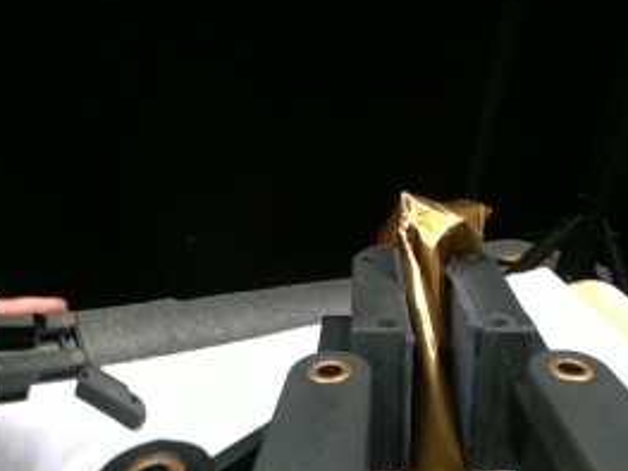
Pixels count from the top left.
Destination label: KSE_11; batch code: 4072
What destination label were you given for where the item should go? KSE_11
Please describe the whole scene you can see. In front of me, my black gripper jaws are closed around a crinkled, shiny gold packet. Below is a white surface with a grey strip along its far edge, and at the left there is part of another dark mechanical gripper with what looks like a fingertip behind it. The background is almost entirely black.
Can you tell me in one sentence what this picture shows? My dark gripper jaws are holding a shiny gold packet above a white surface, with a black background behind.
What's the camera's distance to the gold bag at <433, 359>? 85 millimetres.
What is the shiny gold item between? My two gripper jaws
